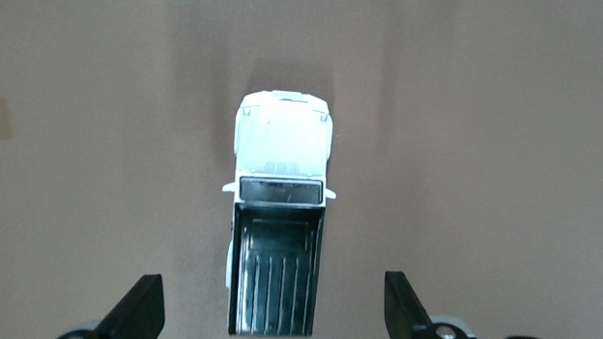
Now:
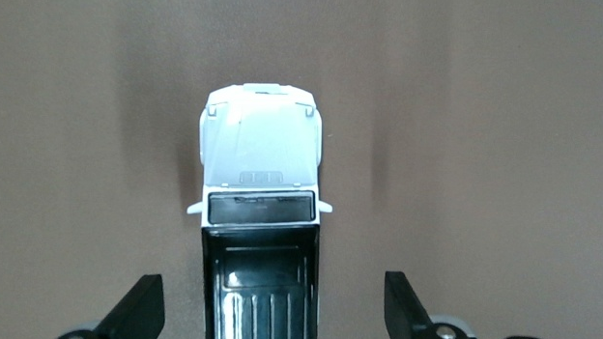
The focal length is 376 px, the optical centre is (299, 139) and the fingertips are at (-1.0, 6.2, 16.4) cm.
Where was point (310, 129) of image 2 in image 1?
[323, 131]
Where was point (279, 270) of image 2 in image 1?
[291, 240]
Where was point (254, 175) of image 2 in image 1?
[276, 165]
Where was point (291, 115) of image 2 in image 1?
[308, 119]
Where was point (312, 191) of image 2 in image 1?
[321, 181]
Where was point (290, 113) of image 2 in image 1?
[308, 117]
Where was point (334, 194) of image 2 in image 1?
[338, 184]
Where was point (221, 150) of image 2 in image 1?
[252, 143]
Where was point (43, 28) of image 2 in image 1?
[112, 33]
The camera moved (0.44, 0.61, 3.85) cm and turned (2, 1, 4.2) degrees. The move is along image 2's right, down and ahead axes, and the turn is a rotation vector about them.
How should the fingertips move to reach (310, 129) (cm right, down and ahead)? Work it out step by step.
Same point in image 1: (323, 131)
Lens distortion: small, but the point shifts too little to triangulate reliably
Depth: about 15.3 cm
Right of the camera = (x - centre x) * depth / focal length = (310 - 299) * 15.3 / 376 = 0.4 cm
Down from the camera = (y - centre y) * depth / focal length = (129 - 139) * 15.3 / 376 = -0.4 cm
Offset = (right, down, depth) - fingertips = (0.4, -0.4, 15.3) - (-1.0, 6.2, 16.4) = (1.4, -6.6, -1.1) cm
If I closed now, would that point be between the fingertips? no
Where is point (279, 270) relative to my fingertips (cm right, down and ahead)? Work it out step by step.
Same point in image 1: (291, 240)
Lens distortion: small
Without the rotation = (291, 240) rotated by (-2, -1, -4.2) degrees = (292, 255)
Parallax in y = 255 - 270 = -15 px
Pixels from centre = 255 - 139 = 116 px
Depth = (focal length * move down - pixels from centre * move ahead) / parallax = (376 * 0.61 - 116 * 3.85) / (-15) = (229.36 - 446.6) / (-15) = -217.24 / (-15) = 14.5 cm
Right of the camera = (x - centre x) * depth / focal length = (279 - 299) * 14.5 / 376 = -0.8 cm
Down from the camera = (y - centre y) * depth / focal length = (270 - 139) * 14.5 / 376 = 5.1 cm
Offset = (right, down, depth) - fingertips = (-0.8, 5.1, 14.5) - (-1.0, 6.2, 16.4) = (0.2, -1.1, -1.9) cm
If I closed now, would that point be between the fingertips? maybe
